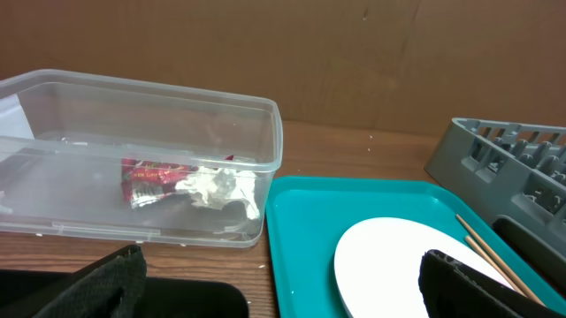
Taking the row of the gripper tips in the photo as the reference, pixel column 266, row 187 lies above it.
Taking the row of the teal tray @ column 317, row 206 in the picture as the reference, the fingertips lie below it.
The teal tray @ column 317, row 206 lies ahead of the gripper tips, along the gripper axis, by 25 cm.
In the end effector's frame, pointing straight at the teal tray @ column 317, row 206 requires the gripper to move down.
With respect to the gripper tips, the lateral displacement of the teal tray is 4 cm right.
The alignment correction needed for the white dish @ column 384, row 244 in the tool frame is 12 cm right and 16 cm down.
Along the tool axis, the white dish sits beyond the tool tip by 18 cm.
